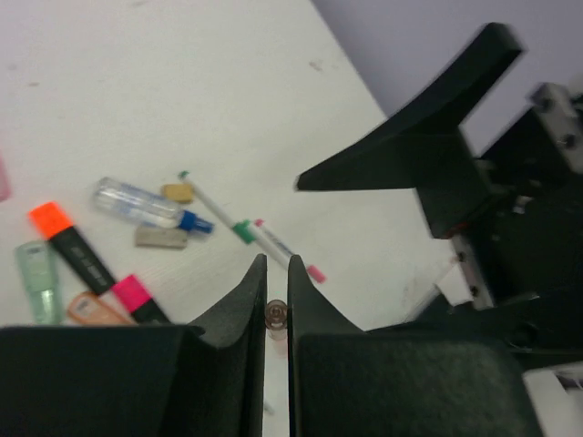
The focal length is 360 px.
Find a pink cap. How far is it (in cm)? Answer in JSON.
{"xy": [130, 291], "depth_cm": 35.7}
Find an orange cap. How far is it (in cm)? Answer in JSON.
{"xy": [49, 218], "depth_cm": 34.6}
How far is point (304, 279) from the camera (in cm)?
11.6
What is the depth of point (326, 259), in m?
0.508
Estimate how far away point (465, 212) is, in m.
0.183
